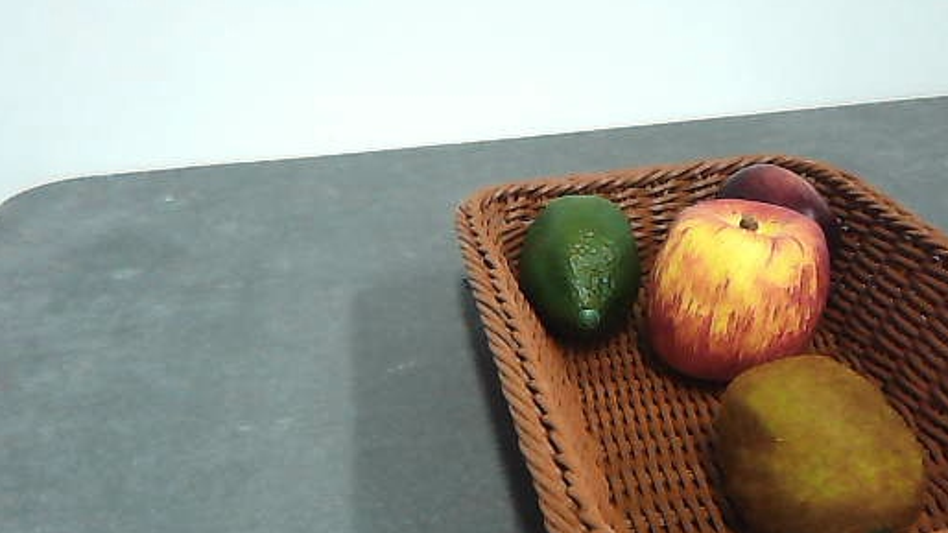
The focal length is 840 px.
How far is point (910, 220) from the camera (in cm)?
35.9
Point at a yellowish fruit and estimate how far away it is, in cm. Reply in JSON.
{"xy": [817, 452], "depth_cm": 24.7}
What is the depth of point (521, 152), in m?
0.683
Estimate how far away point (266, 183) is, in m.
0.659
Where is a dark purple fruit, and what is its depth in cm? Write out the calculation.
Pixel: (777, 183)
Edges: (734, 174), (831, 220)
Span in the image = √((831 - 734)² + (220 - 174)²) = 107 px
Real span ≈ 4.9 cm
Distance = focal length · real span / span in the image = 840 · 4.9 / 107 = 38.5 cm
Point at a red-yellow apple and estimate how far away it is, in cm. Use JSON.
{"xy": [736, 288], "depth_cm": 31.6}
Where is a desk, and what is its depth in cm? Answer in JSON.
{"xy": [155, 504], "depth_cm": 33.0}
